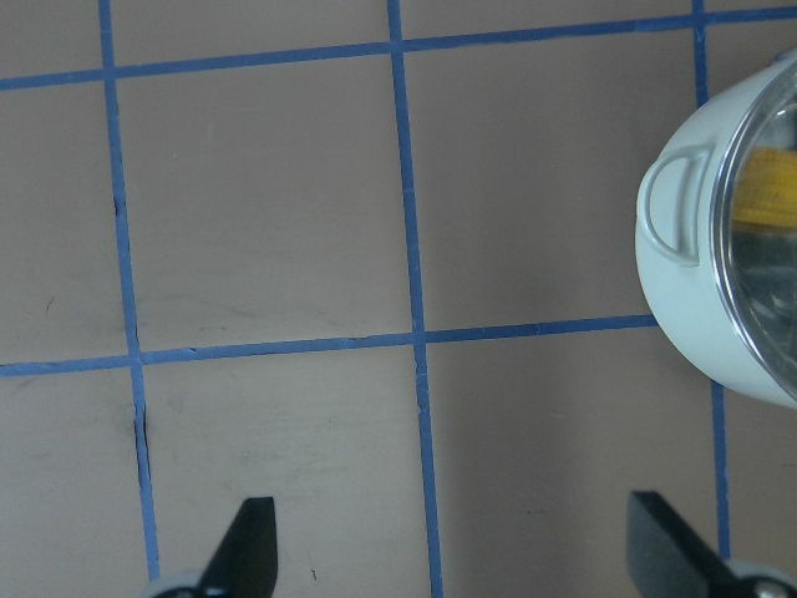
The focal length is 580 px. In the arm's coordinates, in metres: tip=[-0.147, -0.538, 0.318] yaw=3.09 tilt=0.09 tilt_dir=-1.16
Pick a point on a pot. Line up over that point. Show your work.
Pot: at (717, 193)
Spot straight below the gripper: (433, 361)
Offset right in the picture ≈ 0.164 m
Offset up in the picture ≈ 0.114 m
Picture right, in the arm's axes = (cos(yaw), sin(yaw)) = (cos(3.09), sin(3.09)) = (-0.999, 0.052)
Picture up, in the arm's axes = (-sin(yaw), cos(yaw)) = (-0.052, -0.999)
Move = offset right × picture right + offset up × picture up = 0.164 × (-0.999, 0.052) + 0.114 × (-0.052, -0.999) = (-0.170, -0.105) m
Goal = tip + move = (-0.147, -0.538) + (-0.170, -0.105) = (-0.317, -0.643) m
Length of the move = √((-0.170)² + (-0.105)²) = 0.200 m
Lined up before the move (within 0.02 m)? 0.200 ≥ 0.02, so no
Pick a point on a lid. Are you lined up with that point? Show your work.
Lid: at (756, 183)
Spot straight below the gripper: (433, 361)
Offset right in the picture ≈ 0.208 m
Offset up in the picture ≈ 0.125 m
Picture right, in the arm's axes = (cos(yaw), sin(yaw)) = (cos(3.09), sin(3.09)) = (-0.999, 0.052)
Picture up, in the arm's axes = (-sin(yaw), cos(yaw)) = (-0.052, -0.999)
Move = offset right × picture right + offset up × picture up = 0.208 × (-0.999, 0.052) + 0.125 × (-0.052, -0.999) = (-0.214, -0.114) m
Goal = tip + move = (-0.147, -0.538) + (-0.214, -0.114) = (-0.361, -0.652) m
Length of the move = √((-0.214)² + (-0.114)²) = 0.242 m
Lined up (within 0.02 m)? 0.242 ≥ 0.02, so no
